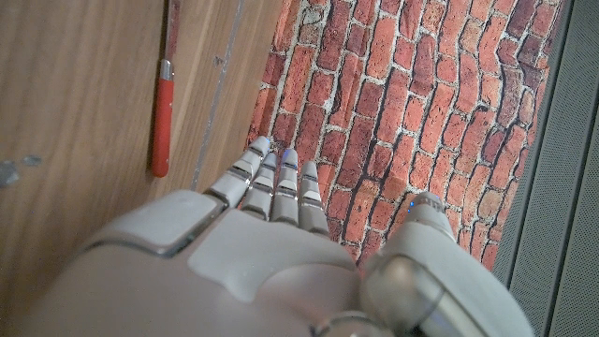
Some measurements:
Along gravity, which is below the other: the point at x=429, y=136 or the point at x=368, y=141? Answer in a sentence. Of the point at x=429, y=136 and the point at x=368, y=141, the point at x=368, y=141 is lower.
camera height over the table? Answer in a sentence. The camera is 12.9cm above the table.
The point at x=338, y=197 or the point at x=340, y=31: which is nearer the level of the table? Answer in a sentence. The one that's lower is the point at x=340, y=31.
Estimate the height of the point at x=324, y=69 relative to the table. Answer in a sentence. Measured up from the table, the point at x=324, y=69 is at 15.4cm.
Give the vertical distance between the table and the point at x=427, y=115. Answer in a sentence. Relative to the table, the height of the point at x=427, y=115 is 46.5cm.
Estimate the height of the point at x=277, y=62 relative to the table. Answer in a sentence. The point at x=277, y=62 is 2.6cm above the table.
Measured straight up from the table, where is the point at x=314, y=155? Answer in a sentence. Relative to the table, the height of the point at x=314, y=155 is 18.9cm.
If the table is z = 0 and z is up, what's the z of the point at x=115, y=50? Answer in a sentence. Relative to the table, the height of the point at x=115, y=50 is 0.0cm.
